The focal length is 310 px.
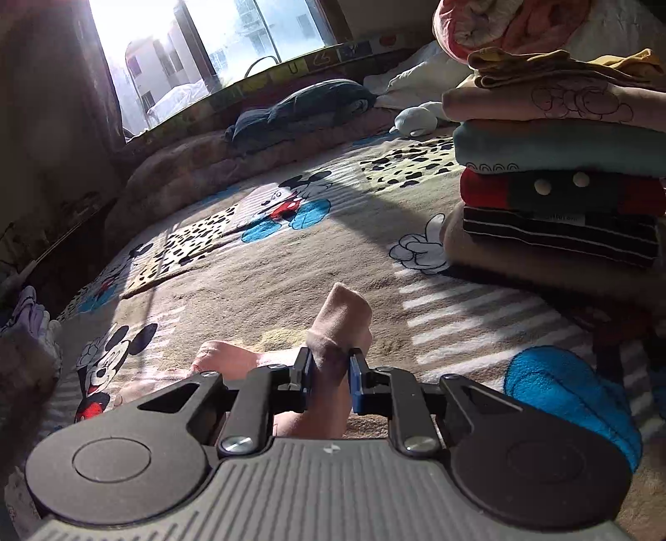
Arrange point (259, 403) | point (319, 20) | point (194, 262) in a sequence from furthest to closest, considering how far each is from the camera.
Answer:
1. point (319, 20)
2. point (194, 262)
3. point (259, 403)

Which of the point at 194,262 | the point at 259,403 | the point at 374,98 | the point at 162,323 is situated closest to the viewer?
the point at 259,403

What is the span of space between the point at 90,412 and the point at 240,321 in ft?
0.862

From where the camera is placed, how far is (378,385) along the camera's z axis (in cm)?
9.0

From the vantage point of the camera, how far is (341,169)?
0.717 m

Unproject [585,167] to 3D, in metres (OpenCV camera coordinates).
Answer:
(0.185, -0.081, 0.155)

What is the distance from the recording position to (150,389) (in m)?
0.299

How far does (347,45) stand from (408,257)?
137.6 cm

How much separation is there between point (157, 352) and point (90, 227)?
1503 mm

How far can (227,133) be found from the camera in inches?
42.48

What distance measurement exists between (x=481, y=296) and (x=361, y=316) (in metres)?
0.172

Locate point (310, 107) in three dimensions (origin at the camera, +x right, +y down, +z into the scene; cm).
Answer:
(-7.1, -63.0, 100.3)

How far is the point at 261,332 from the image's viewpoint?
327 mm

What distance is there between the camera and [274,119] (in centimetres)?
101.8

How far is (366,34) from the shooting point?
1.160 m

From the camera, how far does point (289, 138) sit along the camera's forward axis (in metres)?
1.031

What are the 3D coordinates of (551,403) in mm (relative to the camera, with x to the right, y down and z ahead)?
(146, 81, 153)

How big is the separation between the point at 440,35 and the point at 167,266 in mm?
830

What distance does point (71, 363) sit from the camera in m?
0.437

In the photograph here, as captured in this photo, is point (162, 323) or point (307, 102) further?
point (307, 102)

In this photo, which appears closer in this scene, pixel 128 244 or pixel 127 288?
pixel 127 288

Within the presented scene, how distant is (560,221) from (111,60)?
80.83 inches

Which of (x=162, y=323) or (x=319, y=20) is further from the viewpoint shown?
(x=319, y=20)
